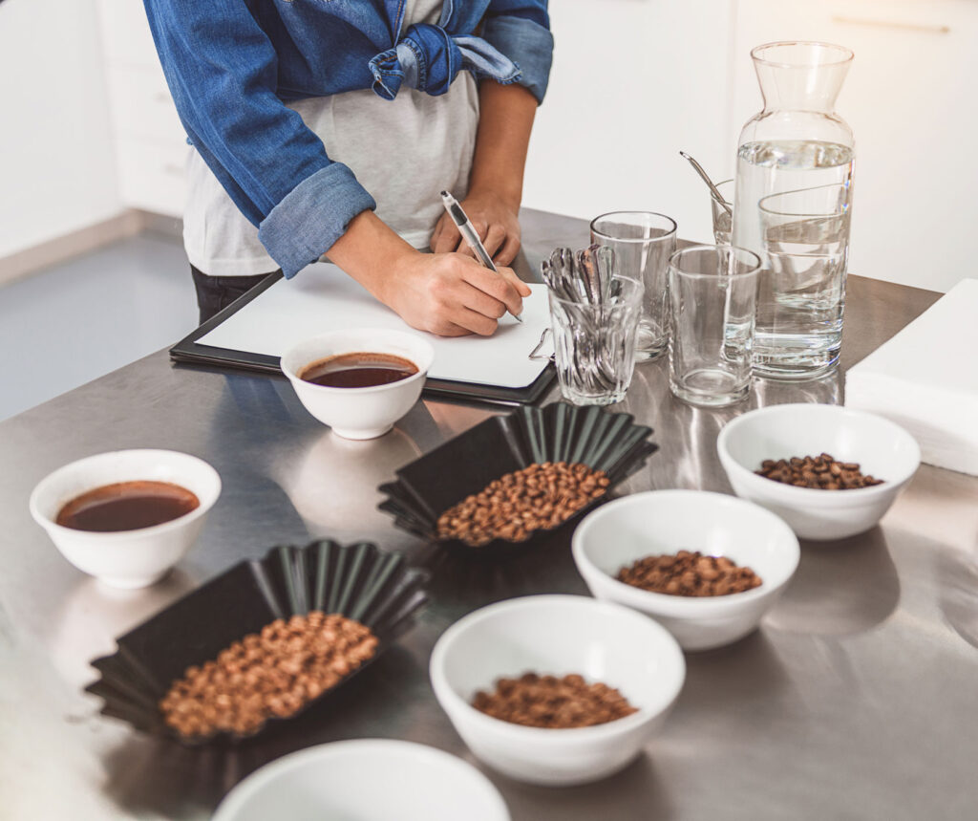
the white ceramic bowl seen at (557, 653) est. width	14cm
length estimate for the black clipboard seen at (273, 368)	29cm
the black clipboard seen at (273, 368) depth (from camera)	136cm
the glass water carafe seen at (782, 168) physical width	9cm
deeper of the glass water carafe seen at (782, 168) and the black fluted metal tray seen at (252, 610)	The glass water carafe
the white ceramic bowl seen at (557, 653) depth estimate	98cm
